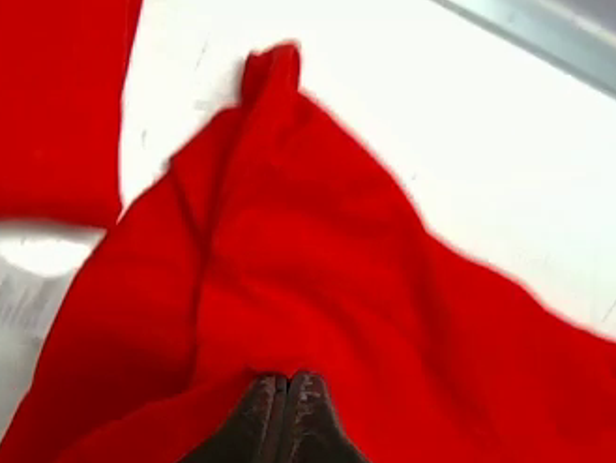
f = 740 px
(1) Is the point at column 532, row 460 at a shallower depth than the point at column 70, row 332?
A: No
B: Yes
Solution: A
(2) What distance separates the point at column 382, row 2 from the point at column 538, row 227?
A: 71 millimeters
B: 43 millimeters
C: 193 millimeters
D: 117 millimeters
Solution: D
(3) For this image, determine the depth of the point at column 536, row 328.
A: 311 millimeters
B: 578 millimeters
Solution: A
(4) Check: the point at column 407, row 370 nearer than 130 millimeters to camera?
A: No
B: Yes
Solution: A
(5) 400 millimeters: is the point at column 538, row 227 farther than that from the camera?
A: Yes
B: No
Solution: B
